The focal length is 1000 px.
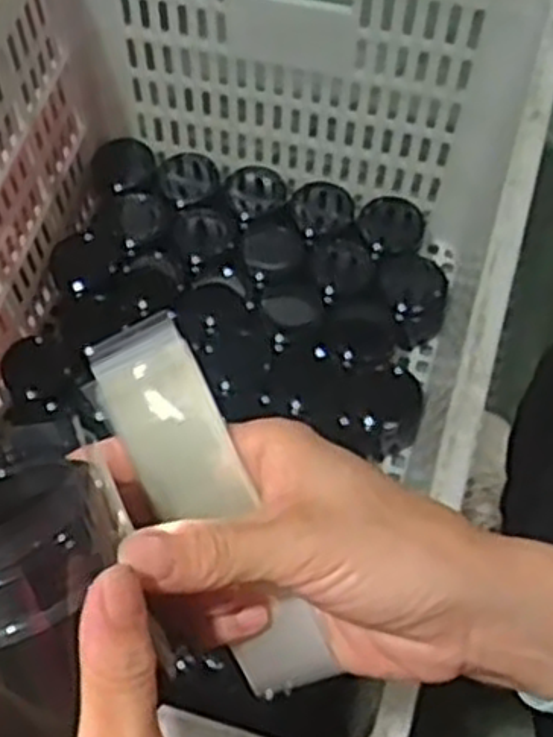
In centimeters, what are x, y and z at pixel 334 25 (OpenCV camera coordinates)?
(4.7, -28.1, 83.2)

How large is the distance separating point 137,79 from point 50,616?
0.767 m

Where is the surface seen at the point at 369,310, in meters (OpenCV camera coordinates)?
(0.088, -0.055, 0.972)

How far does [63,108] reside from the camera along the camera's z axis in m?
0.907

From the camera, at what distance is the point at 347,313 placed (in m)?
0.978

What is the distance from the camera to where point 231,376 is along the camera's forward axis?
36.18 inches

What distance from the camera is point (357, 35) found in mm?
838

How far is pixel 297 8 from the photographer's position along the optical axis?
0.827m

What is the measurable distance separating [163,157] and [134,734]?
2.746ft

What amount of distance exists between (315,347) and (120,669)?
2.209ft

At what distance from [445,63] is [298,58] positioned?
127 millimetres

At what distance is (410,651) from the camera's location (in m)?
0.299

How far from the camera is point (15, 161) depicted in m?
0.853

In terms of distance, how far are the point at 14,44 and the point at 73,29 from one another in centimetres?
12.0

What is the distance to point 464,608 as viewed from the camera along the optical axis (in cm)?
29.0

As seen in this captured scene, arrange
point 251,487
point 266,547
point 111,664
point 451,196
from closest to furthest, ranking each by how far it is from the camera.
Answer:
point 111,664 < point 266,547 < point 251,487 < point 451,196

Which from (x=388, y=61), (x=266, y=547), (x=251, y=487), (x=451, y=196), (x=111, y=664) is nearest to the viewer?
(x=111, y=664)

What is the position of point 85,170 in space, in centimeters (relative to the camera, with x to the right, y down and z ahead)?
(-19.3, -20.0, 100.5)

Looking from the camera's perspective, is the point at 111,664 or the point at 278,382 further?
the point at 278,382

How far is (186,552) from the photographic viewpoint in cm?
27.4

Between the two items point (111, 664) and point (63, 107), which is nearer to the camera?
point (111, 664)

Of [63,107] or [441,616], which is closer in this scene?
[441,616]

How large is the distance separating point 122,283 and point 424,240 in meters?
0.308
